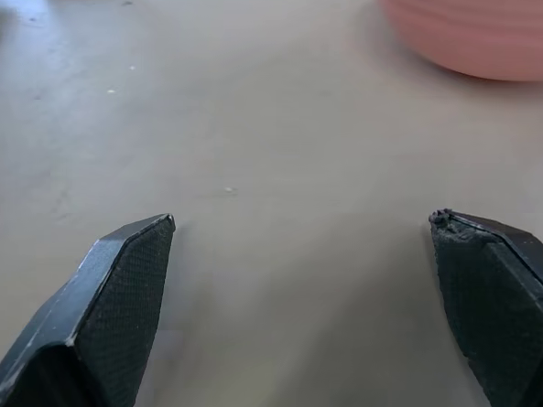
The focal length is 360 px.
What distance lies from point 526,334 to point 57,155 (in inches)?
6.11

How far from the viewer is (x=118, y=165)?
0.133 meters

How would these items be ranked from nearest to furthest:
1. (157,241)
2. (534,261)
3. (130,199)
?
(534,261) → (157,241) → (130,199)

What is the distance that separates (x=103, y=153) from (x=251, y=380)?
101 millimetres

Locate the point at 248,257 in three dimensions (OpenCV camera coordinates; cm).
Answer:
(-0.7, 1.6, 10.5)

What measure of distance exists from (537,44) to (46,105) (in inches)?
7.79

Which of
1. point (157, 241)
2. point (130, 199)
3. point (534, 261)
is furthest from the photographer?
point (130, 199)

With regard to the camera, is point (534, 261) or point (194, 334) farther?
point (194, 334)

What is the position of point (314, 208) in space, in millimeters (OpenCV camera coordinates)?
(13, 1, 113)

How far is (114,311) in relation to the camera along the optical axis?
6.6 centimetres

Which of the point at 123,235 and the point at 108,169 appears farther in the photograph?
the point at 108,169

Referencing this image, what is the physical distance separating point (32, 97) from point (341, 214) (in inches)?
6.25

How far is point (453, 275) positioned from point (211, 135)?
96mm

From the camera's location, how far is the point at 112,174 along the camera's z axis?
131mm

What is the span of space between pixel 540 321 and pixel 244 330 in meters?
0.061

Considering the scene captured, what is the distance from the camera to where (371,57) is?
0.552 ft

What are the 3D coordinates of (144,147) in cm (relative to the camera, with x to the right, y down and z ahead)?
(-4.9, -2.2, 13.9)

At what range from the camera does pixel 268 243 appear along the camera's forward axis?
0.107 m

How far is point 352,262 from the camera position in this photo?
10.1 cm

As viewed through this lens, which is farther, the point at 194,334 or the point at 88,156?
the point at 88,156

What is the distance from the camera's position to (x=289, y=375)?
8.5cm

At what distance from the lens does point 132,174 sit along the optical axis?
5.11 inches

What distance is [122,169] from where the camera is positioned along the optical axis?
13.2 cm
